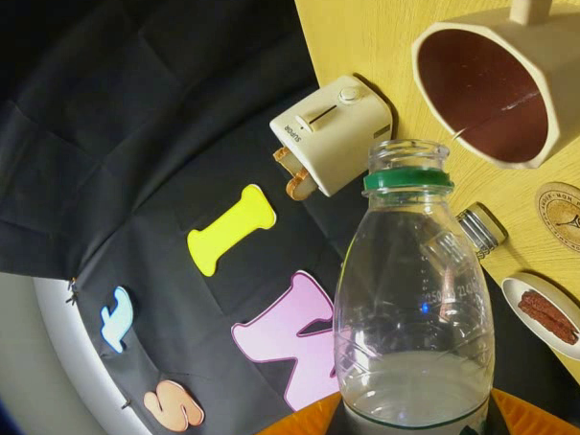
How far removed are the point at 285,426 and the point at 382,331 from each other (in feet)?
0.210

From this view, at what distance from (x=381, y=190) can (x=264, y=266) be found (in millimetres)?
686

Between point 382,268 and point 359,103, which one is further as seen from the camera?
point 359,103

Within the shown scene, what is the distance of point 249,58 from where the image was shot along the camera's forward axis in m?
0.841

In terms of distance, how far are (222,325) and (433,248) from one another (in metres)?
0.771

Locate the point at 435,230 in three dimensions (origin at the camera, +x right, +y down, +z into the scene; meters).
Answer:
(0.046, 0.004, 0.092)

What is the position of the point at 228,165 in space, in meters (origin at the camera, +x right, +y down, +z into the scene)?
(-0.194, -0.178, 0.929)

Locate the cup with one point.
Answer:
(534, 86)

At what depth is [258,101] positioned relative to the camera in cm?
95.2

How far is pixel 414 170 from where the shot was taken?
9.6 cm

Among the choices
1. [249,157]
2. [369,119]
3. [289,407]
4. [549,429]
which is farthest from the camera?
[249,157]

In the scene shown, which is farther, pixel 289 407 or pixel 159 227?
pixel 159 227

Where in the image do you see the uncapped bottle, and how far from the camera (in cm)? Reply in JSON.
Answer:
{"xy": [414, 321], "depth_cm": 8.3}

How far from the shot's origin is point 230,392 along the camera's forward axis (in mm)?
705

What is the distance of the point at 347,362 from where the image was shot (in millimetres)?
94

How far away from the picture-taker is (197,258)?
0.861 m

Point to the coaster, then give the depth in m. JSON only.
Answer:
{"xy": [575, 220], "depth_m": 0.199}

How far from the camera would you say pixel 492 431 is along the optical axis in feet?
0.231

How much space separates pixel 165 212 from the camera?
976 mm

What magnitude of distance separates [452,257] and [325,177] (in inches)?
15.85
